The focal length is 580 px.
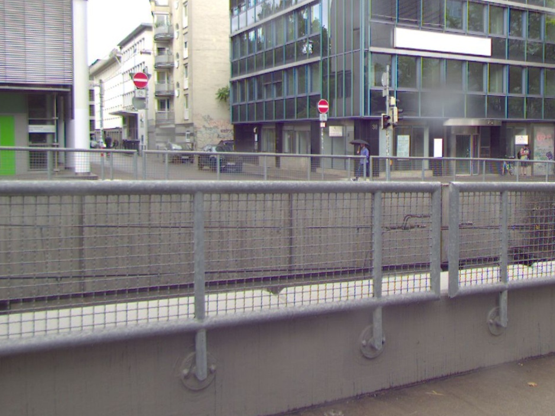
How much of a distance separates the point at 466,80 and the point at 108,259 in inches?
1238

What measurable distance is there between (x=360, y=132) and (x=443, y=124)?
5.62 m

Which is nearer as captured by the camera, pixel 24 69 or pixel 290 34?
pixel 24 69

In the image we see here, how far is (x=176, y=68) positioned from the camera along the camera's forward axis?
57.1 metres

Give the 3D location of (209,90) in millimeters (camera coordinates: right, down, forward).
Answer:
(-6198, -10494, 53846)

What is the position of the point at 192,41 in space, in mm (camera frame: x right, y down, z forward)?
(-7602, -14519, 52678)

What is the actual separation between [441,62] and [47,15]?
1816cm

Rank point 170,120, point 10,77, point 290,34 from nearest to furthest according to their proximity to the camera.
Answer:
point 10,77, point 290,34, point 170,120

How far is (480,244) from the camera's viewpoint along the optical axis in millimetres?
14339

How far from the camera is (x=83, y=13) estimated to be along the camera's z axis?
21.0 meters

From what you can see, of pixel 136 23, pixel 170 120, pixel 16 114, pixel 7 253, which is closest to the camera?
pixel 7 253

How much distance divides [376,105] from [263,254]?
17.1 meters

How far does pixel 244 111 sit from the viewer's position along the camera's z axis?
4007cm

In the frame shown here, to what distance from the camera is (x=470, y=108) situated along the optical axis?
97.9ft

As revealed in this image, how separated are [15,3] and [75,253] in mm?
13687

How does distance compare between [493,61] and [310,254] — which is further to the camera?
[493,61]

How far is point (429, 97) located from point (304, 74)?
7093 mm

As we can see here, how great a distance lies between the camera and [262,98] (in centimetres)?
3734

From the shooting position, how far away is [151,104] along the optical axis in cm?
6305

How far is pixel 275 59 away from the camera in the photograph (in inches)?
1386

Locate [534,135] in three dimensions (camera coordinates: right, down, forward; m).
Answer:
(15.11, -4.08, 32.78)

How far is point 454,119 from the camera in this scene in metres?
29.0

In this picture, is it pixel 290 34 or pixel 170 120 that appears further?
pixel 170 120
